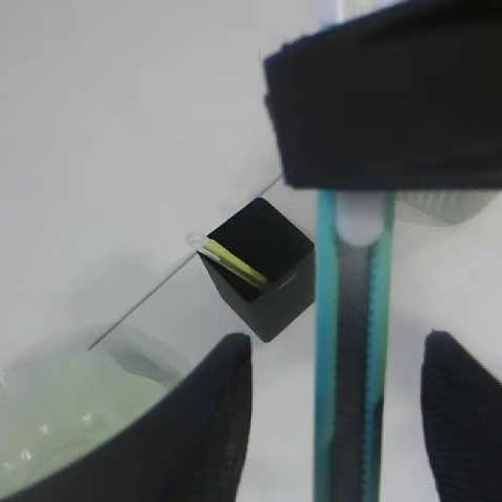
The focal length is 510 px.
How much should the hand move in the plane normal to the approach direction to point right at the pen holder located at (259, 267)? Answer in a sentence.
It's 0.075 m to the left and 0.147 m down in the gripper's frame.
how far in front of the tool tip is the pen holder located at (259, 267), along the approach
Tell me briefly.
The pen holder located at (259, 267) is 0.378 m ahead.
